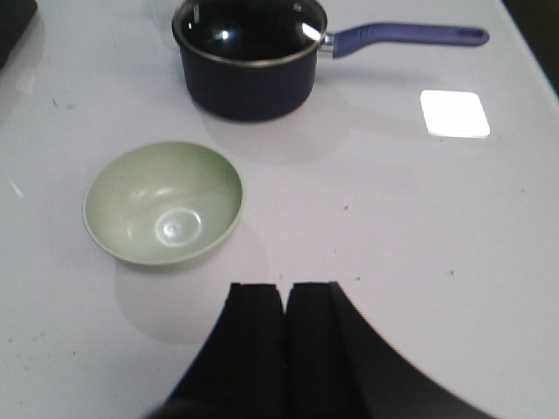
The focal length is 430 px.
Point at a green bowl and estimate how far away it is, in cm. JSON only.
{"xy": [163, 204], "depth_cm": 43.9}
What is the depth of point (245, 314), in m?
0.097
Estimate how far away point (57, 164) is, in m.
0.461
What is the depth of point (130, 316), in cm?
36.6
